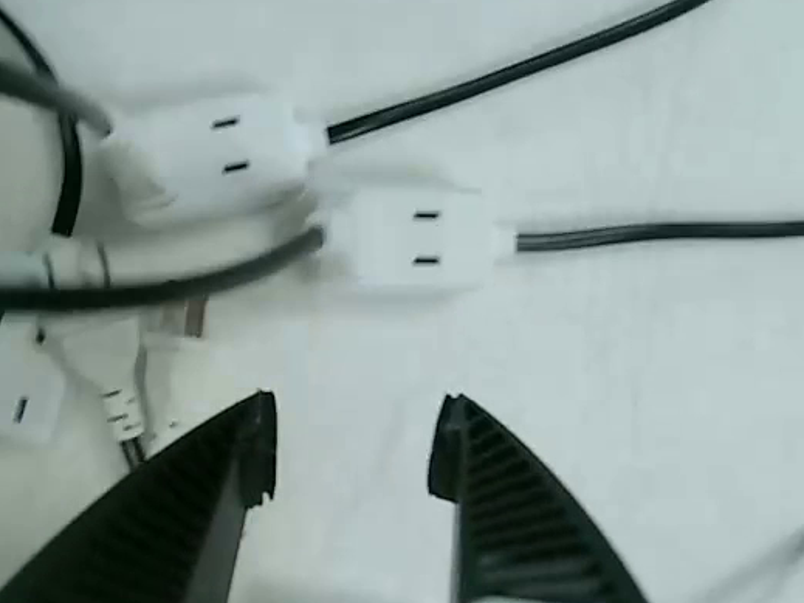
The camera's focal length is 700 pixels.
Side to side, the width of the white plug at <213, 158> is about 31 mm.
Relative to the camera, the white plug at <213, 158> sits at a depth of 187 mm.
The physical length of the white plug at <213, 158> comes to roughly 59 mm.
